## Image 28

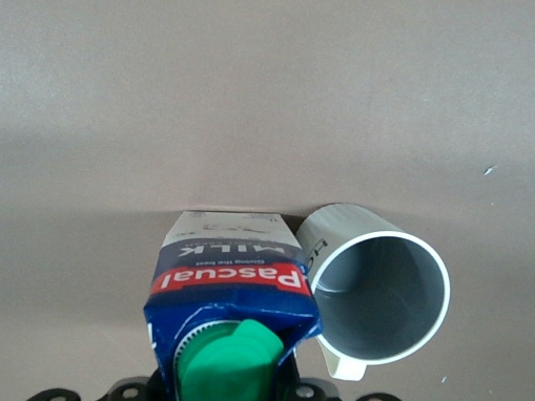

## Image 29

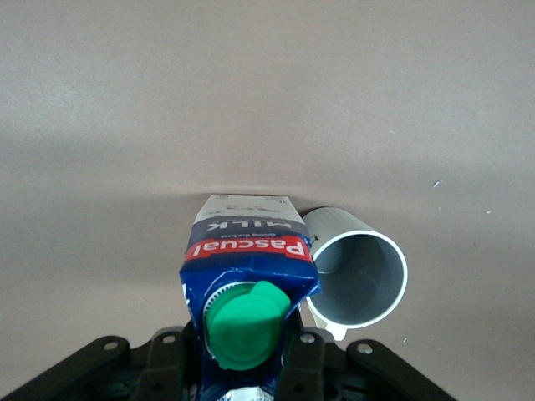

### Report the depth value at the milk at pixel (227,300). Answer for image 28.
13.0 cm.

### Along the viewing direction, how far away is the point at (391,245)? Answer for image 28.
29.5 cm.

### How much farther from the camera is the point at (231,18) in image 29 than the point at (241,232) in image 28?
7.5 cm.

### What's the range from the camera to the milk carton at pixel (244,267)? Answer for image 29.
13.0 cm.

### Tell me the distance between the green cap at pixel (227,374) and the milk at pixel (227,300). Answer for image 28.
2.3 cm.

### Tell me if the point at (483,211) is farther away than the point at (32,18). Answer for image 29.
Yes.

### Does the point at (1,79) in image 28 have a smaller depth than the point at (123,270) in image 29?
Yes.

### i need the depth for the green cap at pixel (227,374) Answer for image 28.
11.9 cm.

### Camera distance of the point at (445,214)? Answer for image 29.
34.6 cm.

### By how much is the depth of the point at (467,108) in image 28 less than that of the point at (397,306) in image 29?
5.7 cm.

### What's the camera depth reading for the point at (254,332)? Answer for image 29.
12.2 cm.

